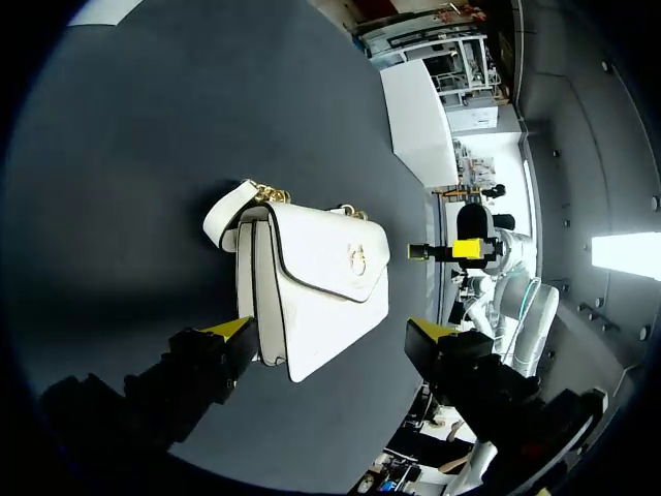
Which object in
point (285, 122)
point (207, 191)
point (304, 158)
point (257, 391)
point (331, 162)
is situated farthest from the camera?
point (331, 162)

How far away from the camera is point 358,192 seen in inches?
14.15

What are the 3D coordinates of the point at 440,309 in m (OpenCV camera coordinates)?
(0.669, 0.382, 1.168)

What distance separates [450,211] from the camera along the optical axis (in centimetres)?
140.8

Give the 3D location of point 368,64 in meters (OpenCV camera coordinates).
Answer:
(0.108, -0.517, 0.455)

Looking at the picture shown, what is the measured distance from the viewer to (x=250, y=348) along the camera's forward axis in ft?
0.315

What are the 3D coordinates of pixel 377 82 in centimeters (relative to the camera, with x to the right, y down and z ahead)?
(13.8, -47.8, 49.4)

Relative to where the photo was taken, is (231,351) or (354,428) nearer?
(231,351)

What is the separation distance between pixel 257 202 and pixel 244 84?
148mm

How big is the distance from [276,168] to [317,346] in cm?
18.0

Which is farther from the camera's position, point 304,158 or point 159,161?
point 304,158

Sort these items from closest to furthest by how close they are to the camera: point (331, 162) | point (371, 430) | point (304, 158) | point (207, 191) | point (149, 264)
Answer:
1. point (149, 264)
2. point (207, 191)
3. point (304, 158)
4. point (331, 162)
5. point (371, 430)

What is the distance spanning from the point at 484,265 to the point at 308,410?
1.180ft

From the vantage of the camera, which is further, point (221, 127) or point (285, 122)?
point (285, 122)

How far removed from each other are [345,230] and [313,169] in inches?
4.01

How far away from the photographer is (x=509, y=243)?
0.323 metres

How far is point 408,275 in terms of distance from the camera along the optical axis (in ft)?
1.885

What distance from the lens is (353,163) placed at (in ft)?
1.148

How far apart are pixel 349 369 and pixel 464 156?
18.321 feet

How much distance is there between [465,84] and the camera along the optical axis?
7.820 ft

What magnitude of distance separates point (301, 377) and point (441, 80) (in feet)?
13.922

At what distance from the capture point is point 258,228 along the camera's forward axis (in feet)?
0.509

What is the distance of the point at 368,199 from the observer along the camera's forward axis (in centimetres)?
38.5
